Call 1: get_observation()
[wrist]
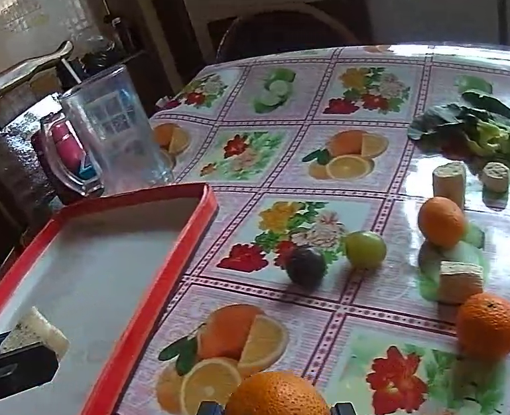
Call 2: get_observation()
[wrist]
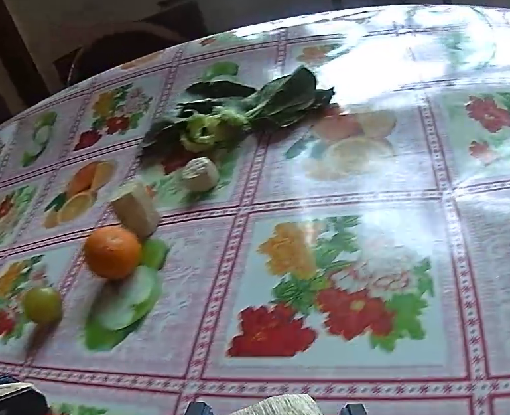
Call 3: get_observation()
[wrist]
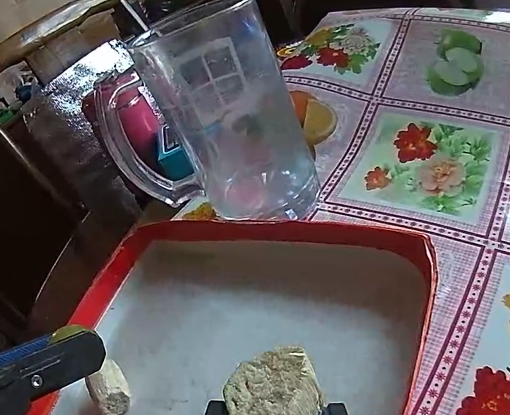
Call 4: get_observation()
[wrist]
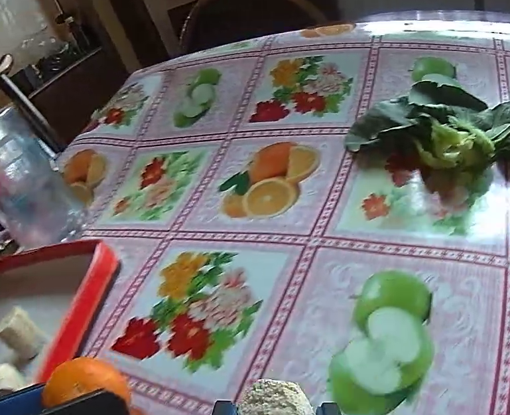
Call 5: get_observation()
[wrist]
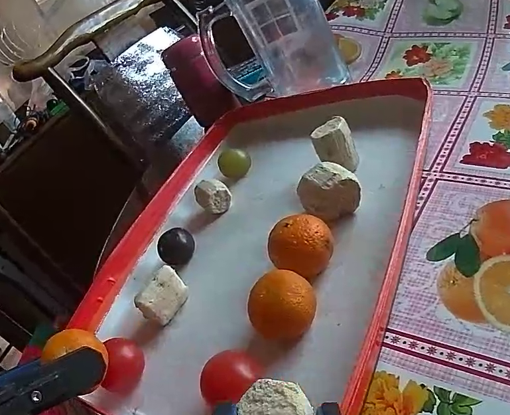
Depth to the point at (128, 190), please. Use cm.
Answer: About 122.2 cm
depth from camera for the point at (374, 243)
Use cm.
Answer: About 22.3 cm
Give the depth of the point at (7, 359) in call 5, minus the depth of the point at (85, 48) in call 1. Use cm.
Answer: 31.1 cm
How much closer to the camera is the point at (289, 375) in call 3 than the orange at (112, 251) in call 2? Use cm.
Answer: 12.5 cm
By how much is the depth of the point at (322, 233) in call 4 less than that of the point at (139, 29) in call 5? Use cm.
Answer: 54.9 cm
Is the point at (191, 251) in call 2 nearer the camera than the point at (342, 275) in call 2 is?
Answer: No
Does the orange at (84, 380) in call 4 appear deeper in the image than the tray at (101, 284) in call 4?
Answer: No
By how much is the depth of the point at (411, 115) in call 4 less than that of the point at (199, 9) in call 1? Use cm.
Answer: 155.3 cm
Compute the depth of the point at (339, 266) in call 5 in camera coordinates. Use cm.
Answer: About 22.1 cm
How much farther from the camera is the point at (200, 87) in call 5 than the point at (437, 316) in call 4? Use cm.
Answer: 36.3 cm
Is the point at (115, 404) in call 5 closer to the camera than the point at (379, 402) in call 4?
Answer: No
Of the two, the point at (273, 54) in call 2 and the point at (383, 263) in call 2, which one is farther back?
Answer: The point at (273, 54) in call 2
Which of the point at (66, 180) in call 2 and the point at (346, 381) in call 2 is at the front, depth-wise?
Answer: The point at (346, 381) in call 2
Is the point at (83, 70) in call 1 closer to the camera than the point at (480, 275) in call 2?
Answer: No
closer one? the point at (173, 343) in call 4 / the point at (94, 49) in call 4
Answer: The point at (173, 343) in call 4
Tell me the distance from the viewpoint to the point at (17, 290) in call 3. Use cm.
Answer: About 104.4 cm
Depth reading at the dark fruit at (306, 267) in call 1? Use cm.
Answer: About 26.0 cm
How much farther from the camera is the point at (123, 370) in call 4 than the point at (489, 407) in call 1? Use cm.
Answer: 7.0 cm
